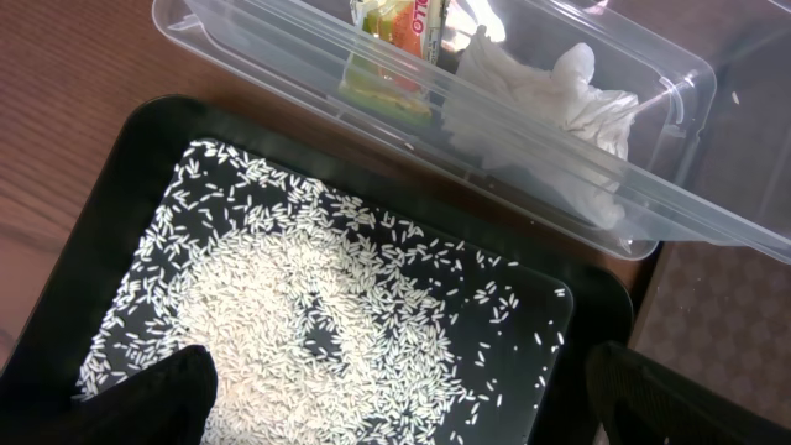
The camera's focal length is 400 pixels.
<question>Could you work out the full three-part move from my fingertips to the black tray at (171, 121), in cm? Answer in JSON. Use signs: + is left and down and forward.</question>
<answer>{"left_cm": 12, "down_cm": -3, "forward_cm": 14}</answer>
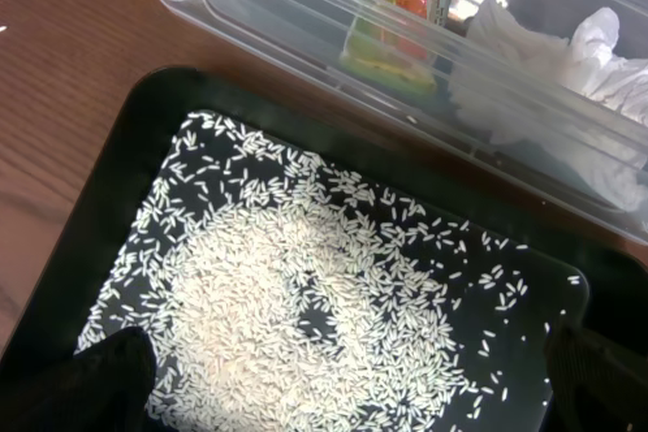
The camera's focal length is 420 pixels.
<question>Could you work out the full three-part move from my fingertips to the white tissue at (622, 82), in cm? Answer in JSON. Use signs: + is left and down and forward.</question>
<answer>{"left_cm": -14, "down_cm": -3, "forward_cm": 14}</answer>
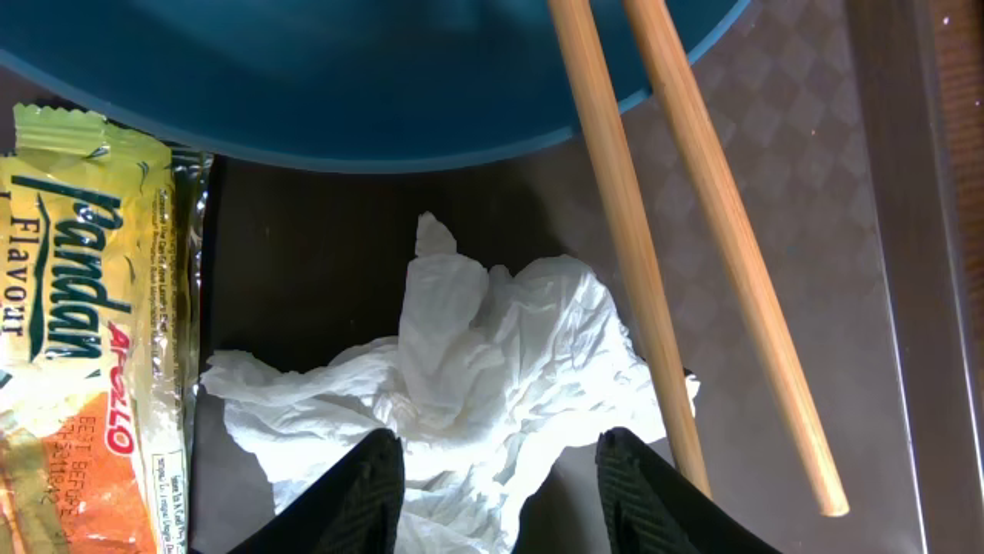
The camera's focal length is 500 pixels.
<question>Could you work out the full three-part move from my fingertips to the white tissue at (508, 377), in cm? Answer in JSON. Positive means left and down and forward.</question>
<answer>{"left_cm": 0, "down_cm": 0, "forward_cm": 2}</answer>
